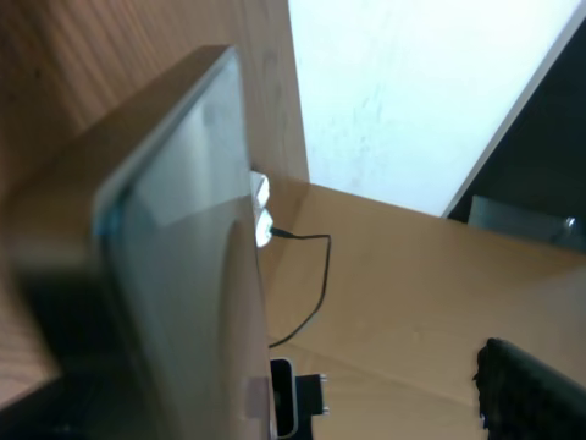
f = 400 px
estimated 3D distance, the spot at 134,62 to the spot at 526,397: 0.33 m
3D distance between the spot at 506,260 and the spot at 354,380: 0.46 m
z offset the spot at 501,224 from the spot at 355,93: 0.29 m
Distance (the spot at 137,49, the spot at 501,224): 0.94 m
